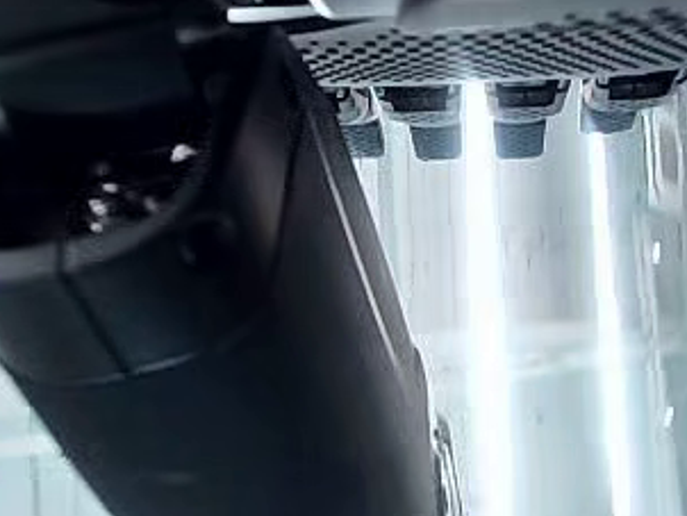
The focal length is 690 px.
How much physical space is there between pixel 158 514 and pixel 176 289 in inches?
1.20

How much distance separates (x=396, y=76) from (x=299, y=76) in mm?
19

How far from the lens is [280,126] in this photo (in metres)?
0.068

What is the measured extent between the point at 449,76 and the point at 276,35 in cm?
3.4

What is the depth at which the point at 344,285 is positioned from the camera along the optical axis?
0.073m

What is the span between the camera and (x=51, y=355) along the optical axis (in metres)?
0.066

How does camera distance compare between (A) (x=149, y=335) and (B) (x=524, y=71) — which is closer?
(A) (x=149, y=335)

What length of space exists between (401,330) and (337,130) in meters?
0.026

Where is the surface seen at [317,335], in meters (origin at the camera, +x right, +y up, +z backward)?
(-0.002, -0.008, -0.070)

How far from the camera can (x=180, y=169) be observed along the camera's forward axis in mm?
63

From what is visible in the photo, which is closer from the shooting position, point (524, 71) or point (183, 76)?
point (183, 76)

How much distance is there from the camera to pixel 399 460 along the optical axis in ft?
0.277

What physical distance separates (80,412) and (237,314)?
1.9 centimetres

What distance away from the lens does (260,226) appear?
0.063 m

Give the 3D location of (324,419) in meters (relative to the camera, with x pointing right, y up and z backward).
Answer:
(-0.002, -0.017, -0.073)

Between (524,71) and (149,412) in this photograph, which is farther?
(524,71)

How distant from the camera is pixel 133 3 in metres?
0.058

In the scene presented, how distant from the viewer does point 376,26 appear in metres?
0.069

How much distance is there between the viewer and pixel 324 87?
8.6 cm

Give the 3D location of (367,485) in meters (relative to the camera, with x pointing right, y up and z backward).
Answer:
(0.003, -0.027, -0.080)

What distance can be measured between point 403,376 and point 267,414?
0.021m
